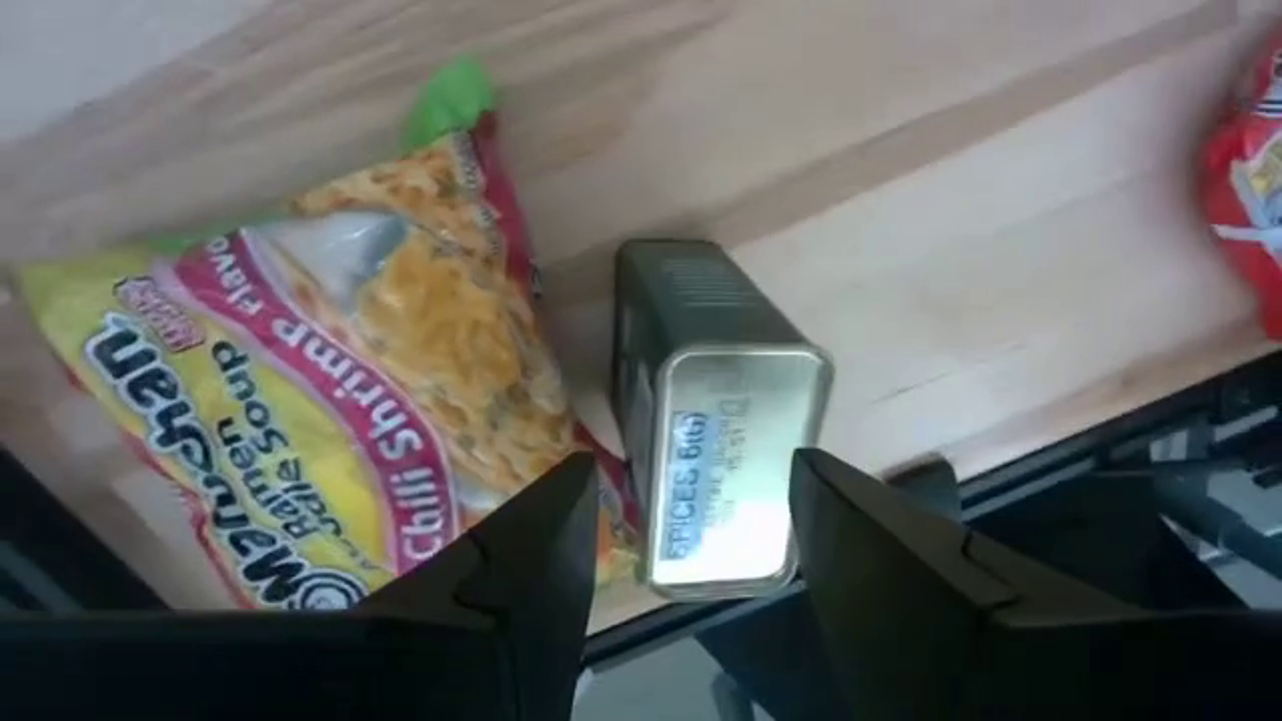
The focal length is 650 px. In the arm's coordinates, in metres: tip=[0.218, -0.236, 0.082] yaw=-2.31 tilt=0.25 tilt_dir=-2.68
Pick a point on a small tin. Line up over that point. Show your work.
Small tin: at (706, 441)
Going straight down, the gripper lands at: (678, 431)
Error right in the picture ≈ 0.006 m
Error up in the picture ≈ -0.003 m
Picture right, in the arm's axes = (cos(yaw), sin(yaw)) = (cos(-2.31), sin(-2.31)) = (-0.674, -0.739)
Picture up, in the arm's axes = (-sin(yaw), cos(yaw)) = (0.739, -0.674)
Move = error right × picture right + error up × picture up = 0.006 × (-0.674, -0.739) + (-0.003) × (0.739, -0.674) = (-0.006, -0.002) m
Target = tip + move = (0.218, -0.236) + (-0.006, -0.002) = (0.212, -0.238) m
Length of the move = √((-0.006)² + (-0.002)²) = 0.006 m
Lined up before the move (within 0.02 m)? 0.006 < 0.02, so yes
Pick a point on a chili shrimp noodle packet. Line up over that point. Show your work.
Chili shrimp noodle packet: at (301, 401)
Going straight down, the gripper lands at: (678, 431)
Error right in the picture ≈ -0.077 m
Error up in the picture ≈ -0.005 m (measured in the arm's xy plane; from this camera angle, the point appears above the landing spot)
Picture right, in the arm's axes = (cos(yaw), sin(yaw)) = (cos(-2.31), sin(-2.31)) = (-0.674, -0.739)
Picture up, in the arm's axes = (-sin(yaw), cos(yaw)) = (0.739, -0.674)
Move = error right × picture right + error up × picture up = -0.077 × (-0.674, -0.739) + (-0.005) × (0.739, -0.674) = (0.048, 0.060) m
Target = tip + move = (0.218, -0.236) + (0.048, 0.060) = (0.266, -0.176) m
Length of the move = √(0.048² + 0.060²) = 0.077 m
Lined up before the move (within 0.02 m)? 0.077 ≥ 0.02, so no
